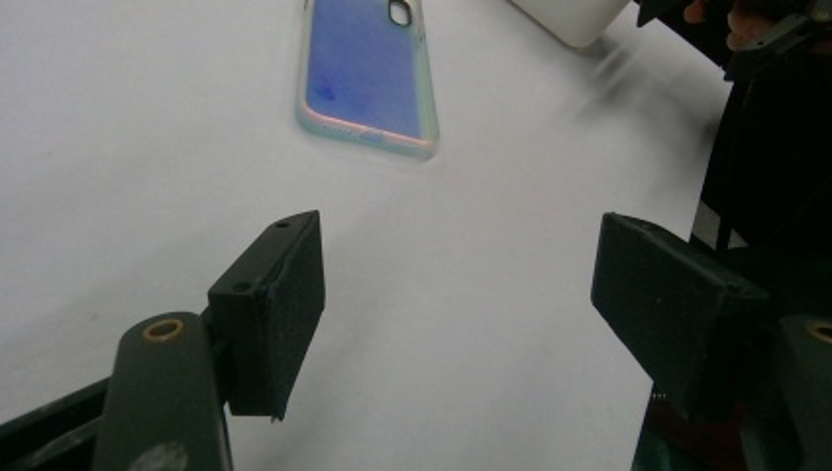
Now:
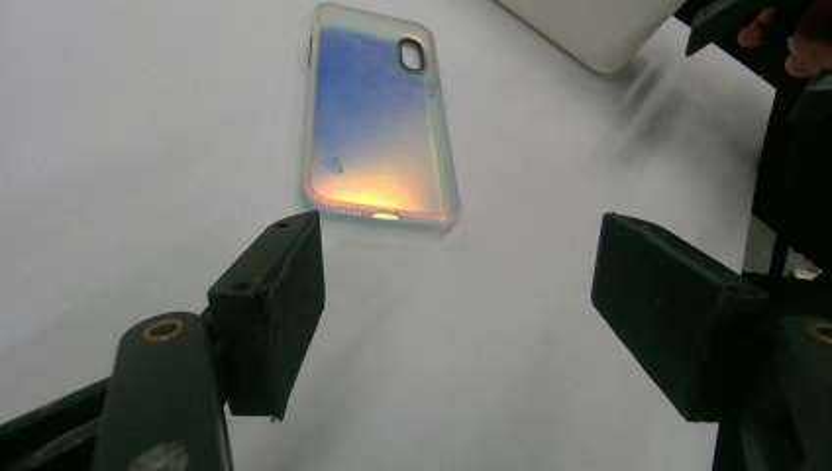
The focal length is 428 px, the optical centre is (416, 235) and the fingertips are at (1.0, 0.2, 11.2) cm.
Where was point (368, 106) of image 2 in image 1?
[359, 50]
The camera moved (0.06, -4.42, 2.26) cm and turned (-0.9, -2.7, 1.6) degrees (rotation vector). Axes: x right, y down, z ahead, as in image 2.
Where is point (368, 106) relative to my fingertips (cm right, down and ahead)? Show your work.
In image 1: (359, 50)
Lens distortion: small
Corrected for the turn = (359, 50) rotated by (0.9, 2.7, -1.6) degrees = (374, 44)
Disparity in y = 44 - 106 = -62 px
Pixels from centre = 44 - 235 = -191 px
Depth = (focal length · move down - pixels from centre · move ahead) / disparity = (428 · (-4.42) - (-191) · 2.26) / (-62) = (-1891.76 - (-431.66)) / (-62) = -1460.1 / (-62) = 23.5 cm
Right of the camera = (x - centre x) · depth / focal length = (368 - 416) · 23.5 / 428 = -2.6 cm
Down from the camera = (y - centre y) · depth / focal length = (106 - 235) · 23.5 / 428 = -7.1 cm
Offset = (right, down, depth) - fingertips = (-2.6, -7.1, 23.5) - (1.0, 0.2, 11.2) = (-3.6, -7.3, 12.3) cm
Between the fingers? no
